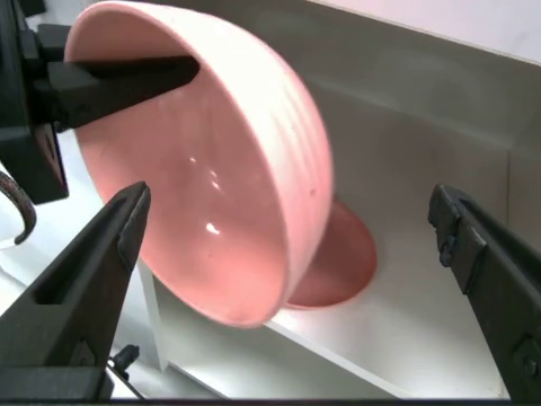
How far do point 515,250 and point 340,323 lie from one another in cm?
27.2

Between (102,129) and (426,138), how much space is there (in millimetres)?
450

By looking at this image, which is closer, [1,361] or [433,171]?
[1,361]

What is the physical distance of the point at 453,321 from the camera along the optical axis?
1.129 ft

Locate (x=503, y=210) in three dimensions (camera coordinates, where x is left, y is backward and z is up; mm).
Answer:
(-279, -438, -9)

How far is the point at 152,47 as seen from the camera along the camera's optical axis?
168 mm

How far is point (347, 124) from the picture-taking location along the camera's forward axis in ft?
1.741

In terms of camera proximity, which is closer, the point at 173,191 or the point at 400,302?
the point at 173,191

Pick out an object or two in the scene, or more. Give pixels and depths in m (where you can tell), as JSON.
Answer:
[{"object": "bowl", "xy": [223, 214]}, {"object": "shelf", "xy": [392, 345], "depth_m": 0.330}]

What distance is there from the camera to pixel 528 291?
7.7 cm

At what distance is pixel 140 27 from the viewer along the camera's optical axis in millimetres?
156

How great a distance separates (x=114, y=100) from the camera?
16.7cm

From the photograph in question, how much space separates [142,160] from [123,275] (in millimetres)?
127

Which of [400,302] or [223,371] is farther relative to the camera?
[223,371]

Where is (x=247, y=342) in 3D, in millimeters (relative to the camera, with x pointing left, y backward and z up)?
(36, -582, -223)

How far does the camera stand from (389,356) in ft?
1.062

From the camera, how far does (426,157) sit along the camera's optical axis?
1.618 feet

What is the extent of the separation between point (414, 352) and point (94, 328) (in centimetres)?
31.5
